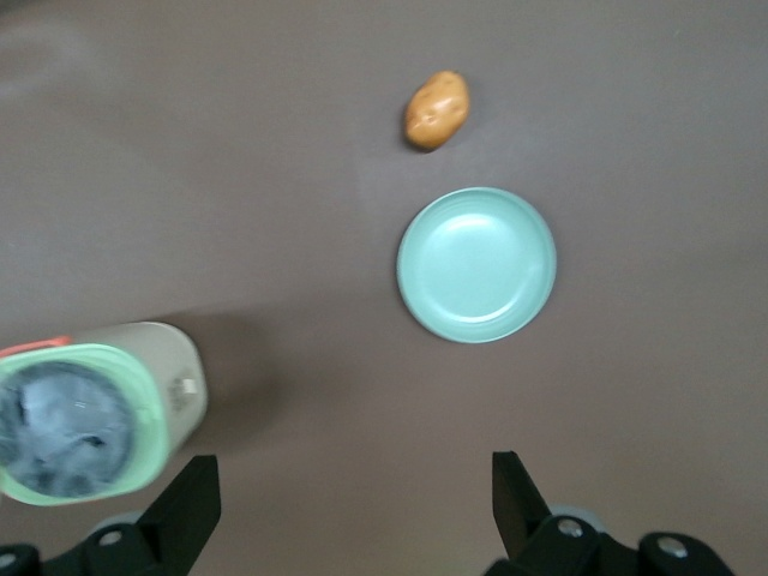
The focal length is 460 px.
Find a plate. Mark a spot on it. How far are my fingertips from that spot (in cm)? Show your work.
Where the fingertips would meet: pixel (360, 447), depth ~ 15.5 cm
Plate: pixel (475, 257), depth ~ 59.8 cm
Forward = object depth - fingertip depth = 59.8 - 15.5 = 44.3 cm
Right of the fingertips ~ 12.1 cm
Down from the fingertips ~ -9.4 cm
Distance = sqrt(forward**2 + right**2 + down**2) = sqrt(44.3**2 + 12.1**2 + (-9.4)**2) = 46.9 cm
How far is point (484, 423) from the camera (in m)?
0.639
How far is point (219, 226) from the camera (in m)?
0.595
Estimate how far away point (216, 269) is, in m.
0.603
